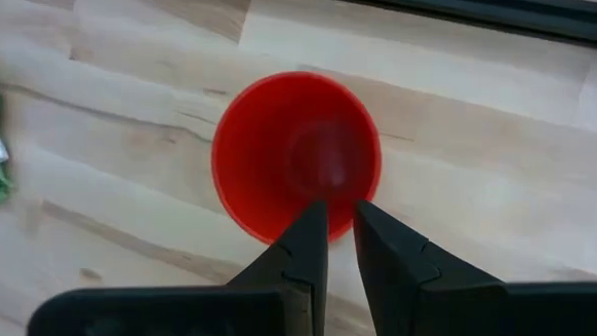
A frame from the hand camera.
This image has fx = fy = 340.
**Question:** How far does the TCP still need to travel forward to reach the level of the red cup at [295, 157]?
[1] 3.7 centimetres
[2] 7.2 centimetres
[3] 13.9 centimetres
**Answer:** 3

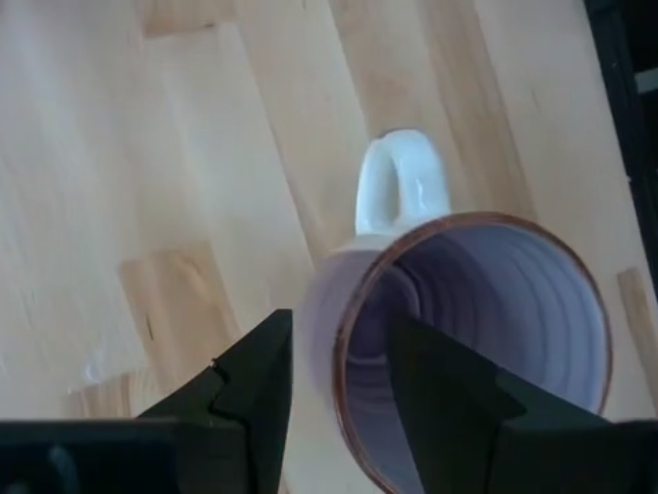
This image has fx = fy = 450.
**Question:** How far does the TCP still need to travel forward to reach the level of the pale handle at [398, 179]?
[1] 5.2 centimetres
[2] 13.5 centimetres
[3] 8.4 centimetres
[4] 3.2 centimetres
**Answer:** 1

